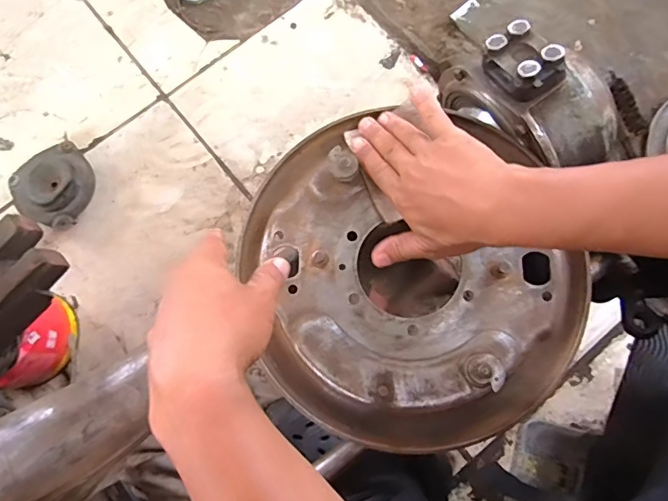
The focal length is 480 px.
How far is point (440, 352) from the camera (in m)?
0.411
